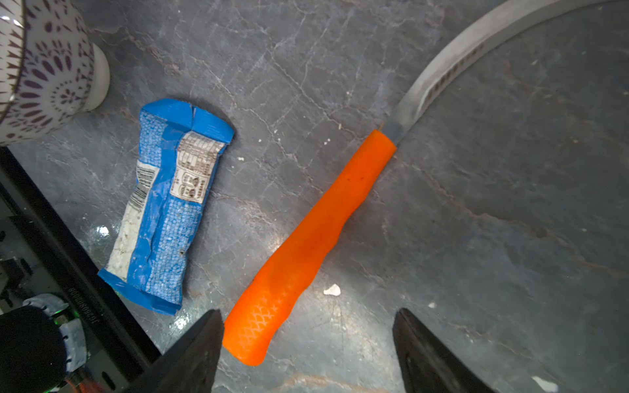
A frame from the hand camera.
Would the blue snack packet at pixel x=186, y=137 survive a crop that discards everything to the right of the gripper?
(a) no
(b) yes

b

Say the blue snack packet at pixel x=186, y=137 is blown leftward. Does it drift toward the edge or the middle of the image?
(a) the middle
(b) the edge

b

